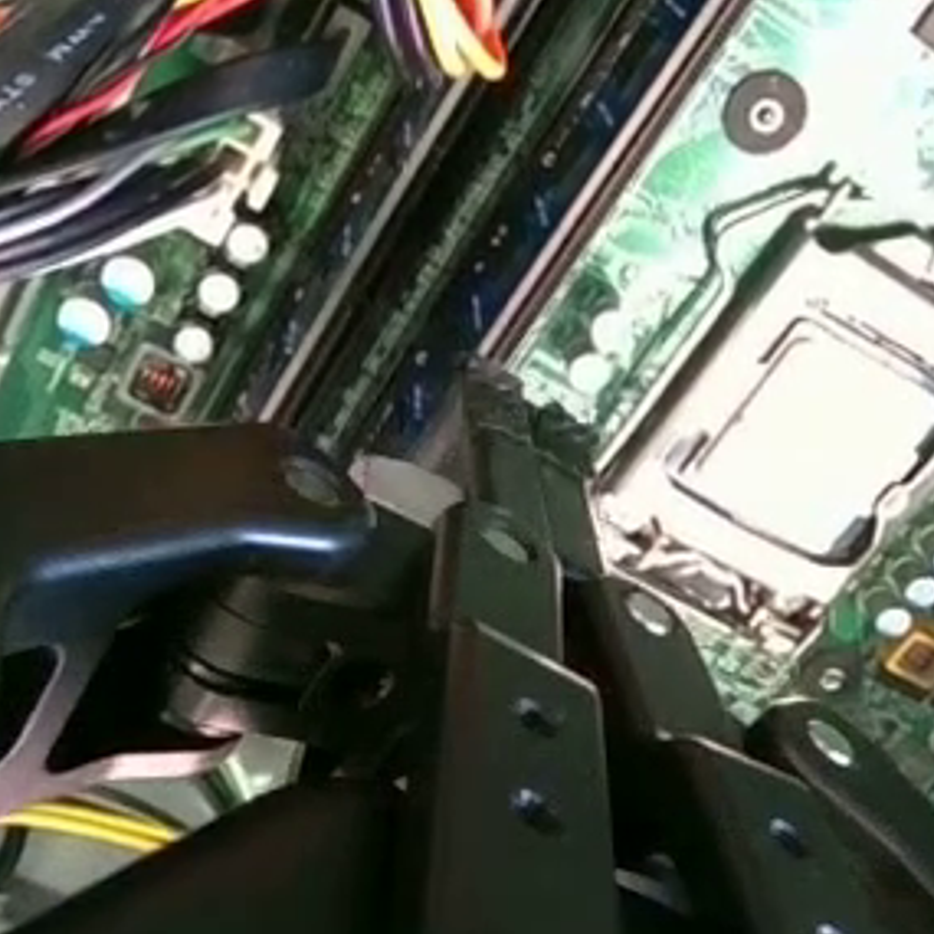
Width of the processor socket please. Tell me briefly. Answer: Roughly 2.2 inches.
